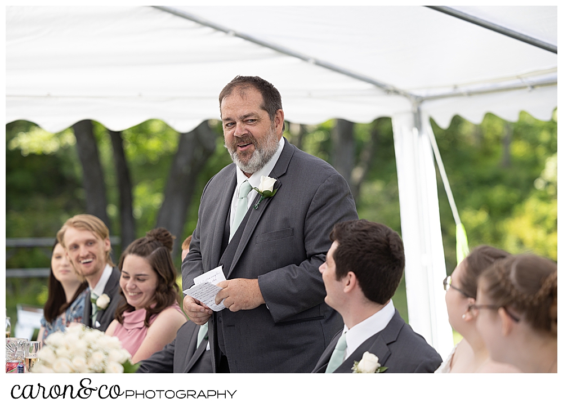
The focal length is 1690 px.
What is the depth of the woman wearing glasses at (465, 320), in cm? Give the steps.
Opposite edges: (479, 246), (478, 373)
True size ≈ 30.7 cm
Size in the image = sqrt((479 - 478)^2 + (373 - 246)^2) = 127 px
Distance = focal length * true size / size in the image = 1690 * 30.7 / 127 = 408.5 cm
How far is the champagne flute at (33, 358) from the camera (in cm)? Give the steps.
Opposite edges: (34, 341), (29, 372)
True size ≈ 8.2 cm
Size in the image = sqrt((34 - 29)^2 + (372 - 341)^2) = 31 px
Distance = focal length * true size / size in the image = 1690 * 8.2 / 31 = 447.0 cm
